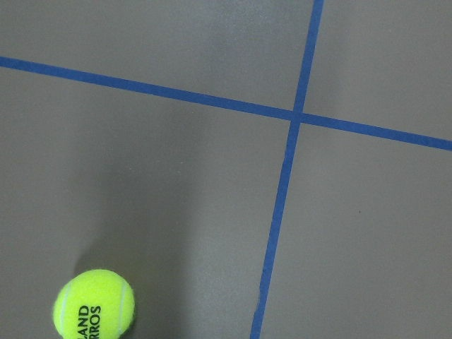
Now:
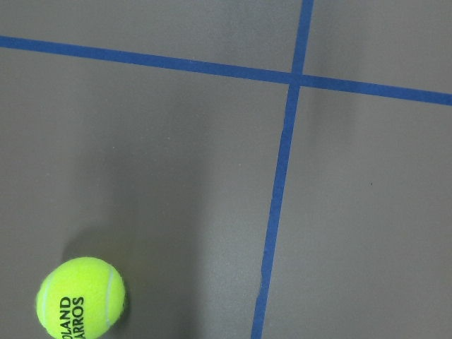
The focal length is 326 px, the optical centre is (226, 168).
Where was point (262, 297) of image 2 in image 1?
[259, 312]
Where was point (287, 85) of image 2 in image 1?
[288, 121]
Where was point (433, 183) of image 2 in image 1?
[414, 213]
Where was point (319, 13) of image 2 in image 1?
[319, 61]
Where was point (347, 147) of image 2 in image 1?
[339, 178]
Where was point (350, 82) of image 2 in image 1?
[344, 122]
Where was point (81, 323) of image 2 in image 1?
[97, 330]
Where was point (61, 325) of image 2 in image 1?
[79, 332]
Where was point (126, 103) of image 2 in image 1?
[144, 130]
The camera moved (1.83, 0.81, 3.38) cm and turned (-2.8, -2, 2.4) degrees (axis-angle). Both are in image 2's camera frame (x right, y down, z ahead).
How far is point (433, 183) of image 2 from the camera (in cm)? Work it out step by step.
Match in image 1: (414, 213)
Lens distortion: small
With the camera's turn undone = (414, 213) rotated by (2.8, 2, -2.4) degrees = (430, 189)
Shift in y = 189 - 183 = 6 px, too small to triangulate
Depth: about 29.9 cm
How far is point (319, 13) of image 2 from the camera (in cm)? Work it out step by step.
Match in image 1: (319, 61)
Lens distortion: small
With the camera's turn undone = (319, 61) rotated by (2.8, 2, -2.4) degrees = (328, 38)
Shift in y = 38 - 13 = 25 px
Pixels from centre = 38 - 168 = -130 px
Depth = (focal length * move down - pixels from centre * move ahead) / shift = (326 * 0.81 - (-130) * 3.38) / 25 = (264.06 - (-439.4)) / 25 = 703.46 / 25 = 28.1 cm
